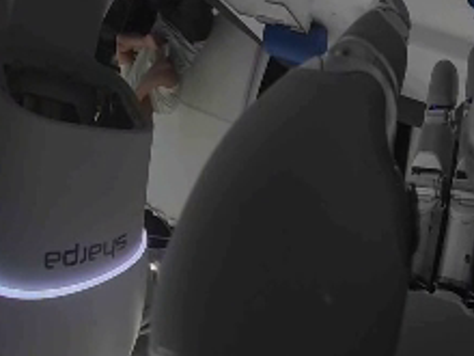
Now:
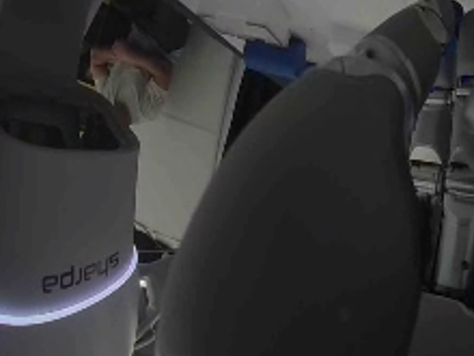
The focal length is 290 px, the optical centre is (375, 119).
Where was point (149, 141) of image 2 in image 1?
[165, 127]
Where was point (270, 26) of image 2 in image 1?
[290, 6]
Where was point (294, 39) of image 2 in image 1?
[315, 25]
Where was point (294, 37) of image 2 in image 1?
[315, 22]
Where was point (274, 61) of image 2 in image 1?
[296, 48]
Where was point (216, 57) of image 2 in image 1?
[240, 47]
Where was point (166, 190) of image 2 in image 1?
[185, 179]
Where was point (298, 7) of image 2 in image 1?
out of view
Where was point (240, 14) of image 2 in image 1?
out of view
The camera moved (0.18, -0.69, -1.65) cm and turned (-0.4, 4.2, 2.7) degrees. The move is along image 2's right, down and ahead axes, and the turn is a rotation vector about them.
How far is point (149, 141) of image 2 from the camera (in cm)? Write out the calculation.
Same point in image 1: (165, 127)
Lens distortion: too large to triangulate
Depth ~ 169.8 cm
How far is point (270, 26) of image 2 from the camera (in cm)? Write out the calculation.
Same point in image 1: (290, 6)
Lens distortion: too large to triangulate
Depth ~ 20.1 cm
